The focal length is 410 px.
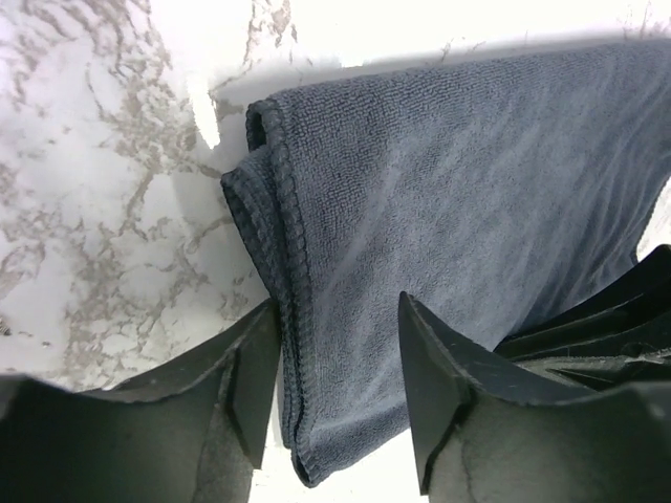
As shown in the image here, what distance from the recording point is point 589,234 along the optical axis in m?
0.25

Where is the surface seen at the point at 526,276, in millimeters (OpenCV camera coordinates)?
(103, 13, 227)

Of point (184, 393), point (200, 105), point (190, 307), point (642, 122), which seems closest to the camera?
point (184, 393)

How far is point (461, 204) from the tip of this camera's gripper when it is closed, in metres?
0.07

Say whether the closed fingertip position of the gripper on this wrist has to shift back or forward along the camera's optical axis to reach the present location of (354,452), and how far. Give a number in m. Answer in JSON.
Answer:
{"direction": "forward", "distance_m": 0.043}

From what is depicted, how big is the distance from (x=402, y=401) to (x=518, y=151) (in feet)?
0.43

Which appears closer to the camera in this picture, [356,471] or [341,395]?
[341,395]

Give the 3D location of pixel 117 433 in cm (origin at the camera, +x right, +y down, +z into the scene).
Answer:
(-2.6, 2.1, 4.7)

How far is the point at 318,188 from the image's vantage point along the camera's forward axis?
0.383 ft

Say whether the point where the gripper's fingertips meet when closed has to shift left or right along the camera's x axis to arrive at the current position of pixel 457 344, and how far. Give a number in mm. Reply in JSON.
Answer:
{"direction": "right", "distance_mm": 29}

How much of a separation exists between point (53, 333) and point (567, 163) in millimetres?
222

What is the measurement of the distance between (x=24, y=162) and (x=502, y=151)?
157 mm

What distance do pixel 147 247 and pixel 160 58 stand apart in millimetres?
50

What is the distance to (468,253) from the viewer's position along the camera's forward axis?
183 millimetres

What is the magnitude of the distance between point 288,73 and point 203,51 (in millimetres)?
25

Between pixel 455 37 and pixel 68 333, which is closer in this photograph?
pixel 68 333

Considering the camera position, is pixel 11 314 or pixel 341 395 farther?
pixel 341 395

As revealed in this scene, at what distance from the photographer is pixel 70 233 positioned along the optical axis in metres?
0.10

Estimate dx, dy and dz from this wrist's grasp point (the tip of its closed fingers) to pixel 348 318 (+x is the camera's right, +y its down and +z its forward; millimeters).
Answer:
(4, 5, 0)

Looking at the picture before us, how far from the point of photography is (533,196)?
196mm

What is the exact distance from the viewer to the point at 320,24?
0.386 ft

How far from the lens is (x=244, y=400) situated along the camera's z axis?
0.09 meters

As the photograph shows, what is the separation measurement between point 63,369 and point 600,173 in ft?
0.86

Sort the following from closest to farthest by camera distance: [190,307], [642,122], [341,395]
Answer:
1. [190,307]
2. [341,395]
3. [642,122]

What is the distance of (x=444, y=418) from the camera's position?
0.08 metres

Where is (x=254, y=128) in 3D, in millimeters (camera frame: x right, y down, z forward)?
(-24, -35, 114)

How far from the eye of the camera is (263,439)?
4.57 inches
